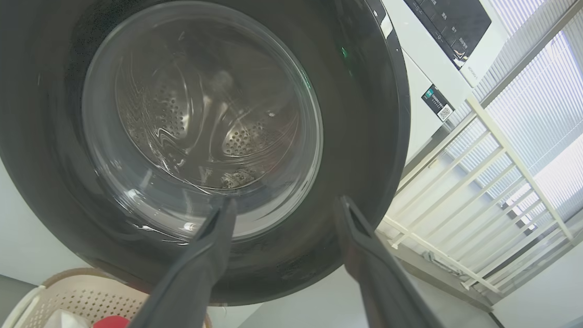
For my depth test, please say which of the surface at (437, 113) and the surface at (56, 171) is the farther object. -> Of the surface at (437, 113) and the surface at (56, 171), the one farther from the camera is the surface at (437, 113).
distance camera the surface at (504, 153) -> The photo places the surface at (504, 153) at a depth of 145.2 cm.
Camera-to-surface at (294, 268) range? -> The z-distance from the camera to the surface at (294, 268) is 37.0 cm.
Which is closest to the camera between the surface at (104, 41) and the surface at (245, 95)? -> Of the surface at (104, 41) and the surface at (245, 95), the one in front from the camera's view is the surface at (104, 41).
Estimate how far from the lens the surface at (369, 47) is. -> The photo places the surface at (369, 47) at a depth of 26.0 cm.
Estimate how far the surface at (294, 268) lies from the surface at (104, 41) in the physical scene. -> The distance separating the surface at (104, 41) and the surface at (294, 268) is roughly 37.9 cm.
